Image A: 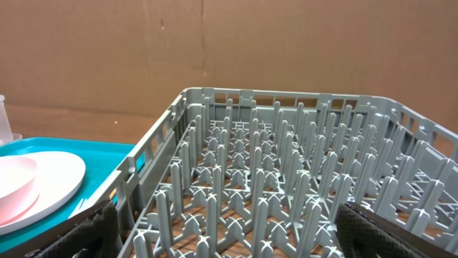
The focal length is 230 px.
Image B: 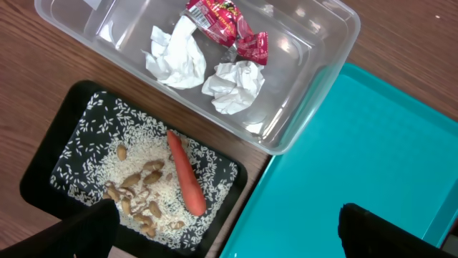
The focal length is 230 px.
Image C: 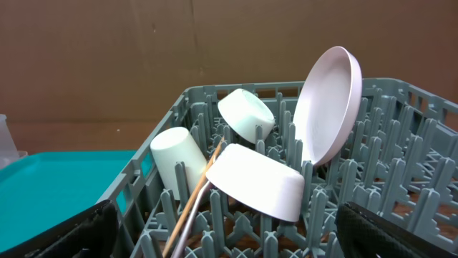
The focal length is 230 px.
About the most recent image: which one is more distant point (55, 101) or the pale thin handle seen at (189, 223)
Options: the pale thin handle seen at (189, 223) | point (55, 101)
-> point (55, 101)
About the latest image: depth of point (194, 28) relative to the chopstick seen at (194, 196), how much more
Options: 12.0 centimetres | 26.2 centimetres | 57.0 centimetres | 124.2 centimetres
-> 26.2 centimetres
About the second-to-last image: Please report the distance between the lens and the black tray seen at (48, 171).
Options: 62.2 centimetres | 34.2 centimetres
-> 34.2 centimetres
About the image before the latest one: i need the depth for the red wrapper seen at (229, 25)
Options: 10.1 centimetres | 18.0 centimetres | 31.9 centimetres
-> 31.9 centimetres
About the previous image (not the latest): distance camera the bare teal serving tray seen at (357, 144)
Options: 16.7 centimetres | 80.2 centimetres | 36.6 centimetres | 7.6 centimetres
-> 36.6 centimetres
